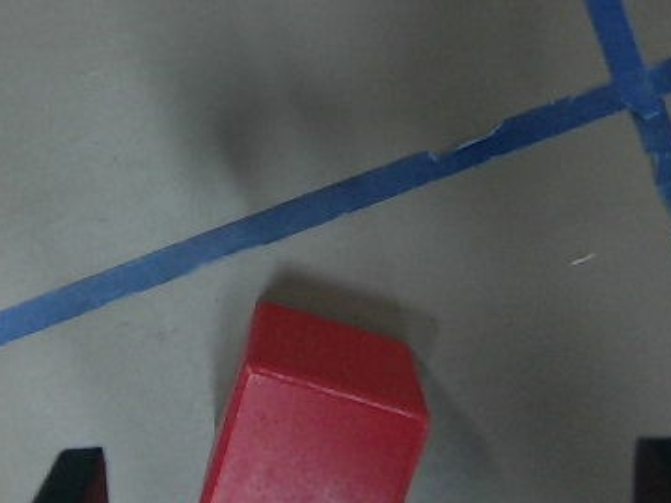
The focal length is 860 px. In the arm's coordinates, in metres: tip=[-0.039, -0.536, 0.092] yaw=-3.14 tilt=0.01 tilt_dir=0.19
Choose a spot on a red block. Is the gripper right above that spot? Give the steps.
Red block: at (319, 446)
Spot straight below the gripper: (344, 304)
Gap right in the image ≈ -0.009 m
Gap up in the image ≈ -0.023 m
Image right, in the arm's axes = (cos(yaw), sin(yaw)) = (cos(-3.14), sin(-3.14)) = (-1.000, -0.002)
Image up, in the arm's axes = (-sin(yaw), cos(yaw)) = (0.002, -1.000)
Move = gap right · image right + gap up · image up = -0.009 · (-1.000, -0.002) + (-0.023) · (0.002, -1.000) = (0.009, 0.023) m
Goal = tip + move = (-0.039, -0.536) + (0.009, 0.023) = (-0.030, -0.513) m
Distance to move = √(0.009² + 0.023²) = 0.025 m
Lined up (within 0.02 m)? 0.025 ≥ 0.02, so no
